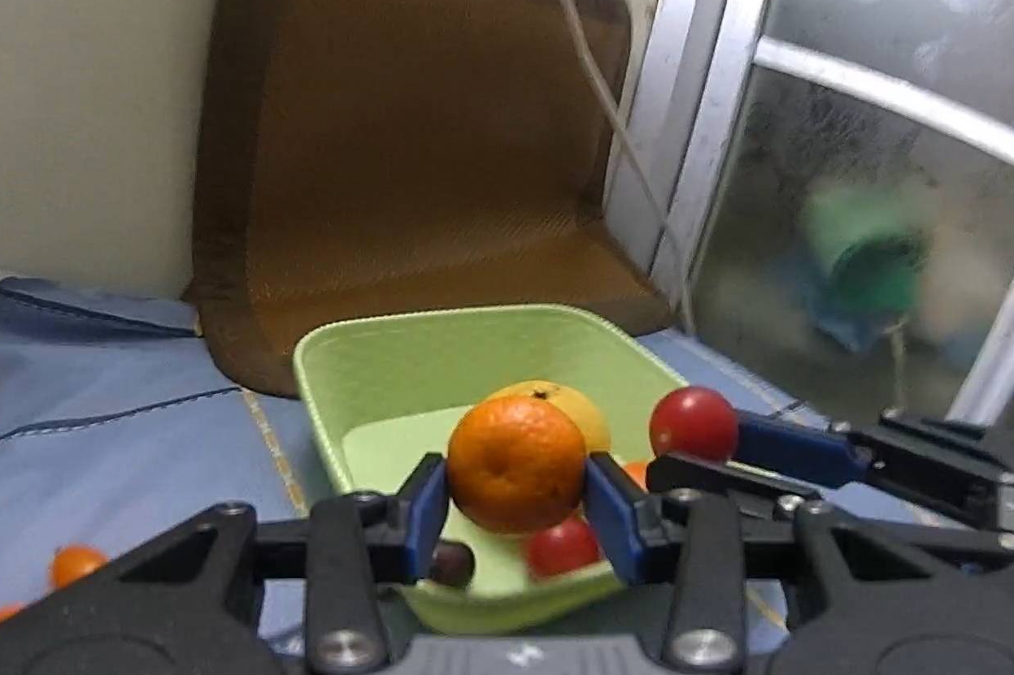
**Question:** open gripper how much for the orange mandarin in millimetres? Tell me briefly.
**Answer:** The orange mandarin has a width of 33 mm.

**Question:** What's the distance from my viewpoint to the orange mandarin in millimetres? Use a full sentence.
**Answer:** The image puts the orange mandarin at a depth of 137 mm.

**Question:** Guess how far the green basket is from the lens. (Unit: millimetres) Tell me briefly.
**Answer:** The green basket is at a depth of 304 mm.

**Question:** If I'm looking through this camera, how far away is the blue cloth in millimetres? Use a full sentence.
**Answer:** Seen from the camera, the blue cloth lies at a depth of 262 mm.

